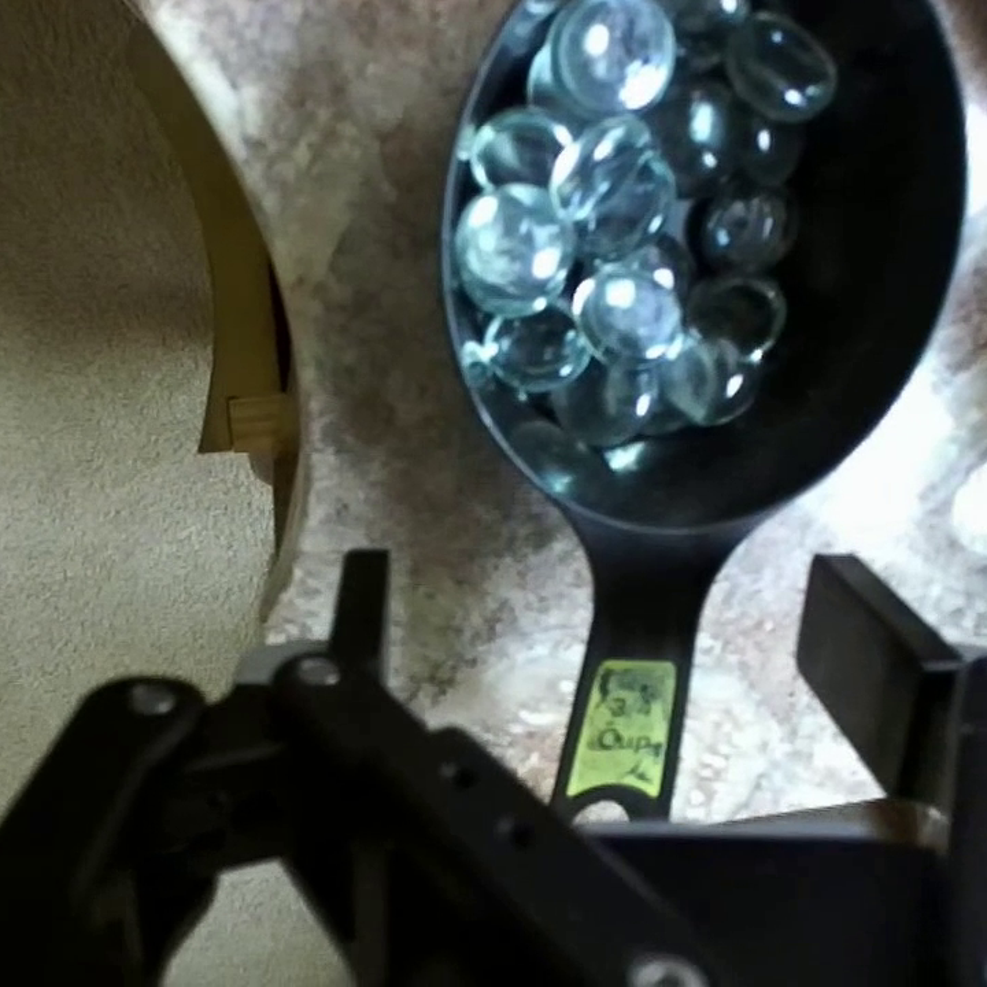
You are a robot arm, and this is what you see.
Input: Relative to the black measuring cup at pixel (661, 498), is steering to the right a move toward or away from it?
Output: toward
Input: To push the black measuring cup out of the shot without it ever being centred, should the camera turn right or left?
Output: left
